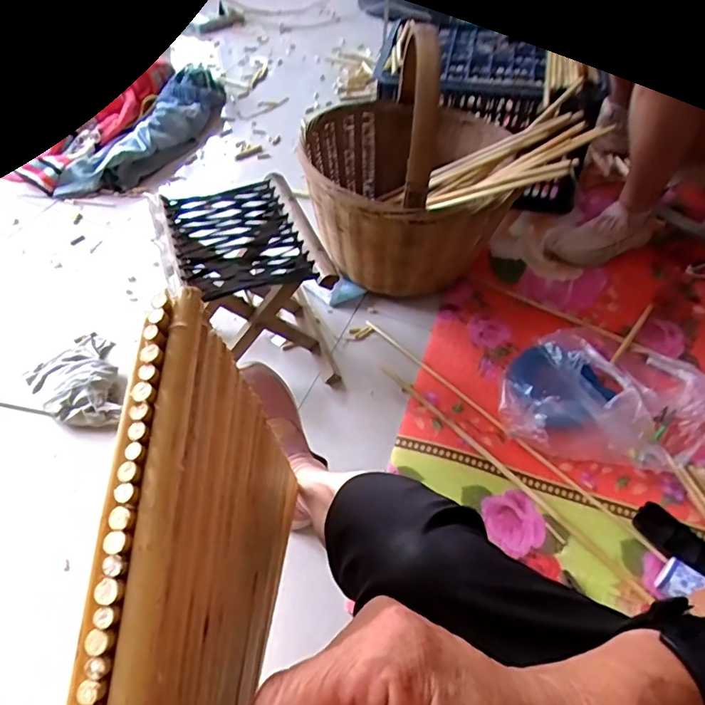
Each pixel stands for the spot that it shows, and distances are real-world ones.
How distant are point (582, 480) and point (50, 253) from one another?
1.10 m

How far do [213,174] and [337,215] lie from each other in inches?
21.07

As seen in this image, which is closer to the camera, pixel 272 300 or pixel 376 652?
pixel 376 652

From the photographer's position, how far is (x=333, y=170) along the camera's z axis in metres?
1.05

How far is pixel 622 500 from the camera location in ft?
2.70

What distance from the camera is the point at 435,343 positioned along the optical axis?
967 mm

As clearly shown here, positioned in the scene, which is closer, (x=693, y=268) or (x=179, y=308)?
(x=179, y=308)

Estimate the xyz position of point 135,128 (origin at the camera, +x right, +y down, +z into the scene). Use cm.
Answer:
(-50.8, -52.4, 123.7)

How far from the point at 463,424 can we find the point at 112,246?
2.591 ft

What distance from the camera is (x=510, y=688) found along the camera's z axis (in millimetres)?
190

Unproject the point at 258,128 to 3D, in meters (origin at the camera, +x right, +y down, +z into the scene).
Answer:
(-0.237, -0.568, 1.340)

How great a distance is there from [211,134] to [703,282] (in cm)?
126.6

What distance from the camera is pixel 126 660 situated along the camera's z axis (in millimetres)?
166

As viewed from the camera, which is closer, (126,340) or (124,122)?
(126,340)

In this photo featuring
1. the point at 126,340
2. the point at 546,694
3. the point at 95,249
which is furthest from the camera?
the point at 95,249

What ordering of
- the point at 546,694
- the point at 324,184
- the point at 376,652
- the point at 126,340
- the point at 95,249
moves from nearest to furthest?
the point at 376,652
the point at 546,694
the point at 324,184
the point at 126,340
the point at 95,249

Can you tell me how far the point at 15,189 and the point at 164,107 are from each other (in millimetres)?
391

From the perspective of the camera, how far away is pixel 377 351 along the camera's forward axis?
96.4 centimetres

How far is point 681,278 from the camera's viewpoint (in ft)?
4.10

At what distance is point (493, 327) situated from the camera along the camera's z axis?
101.0cm

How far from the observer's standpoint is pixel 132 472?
0.603 feet

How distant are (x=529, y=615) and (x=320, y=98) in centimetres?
139.5

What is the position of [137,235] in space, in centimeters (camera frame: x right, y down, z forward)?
(-45.1, -24.5, 110.7)
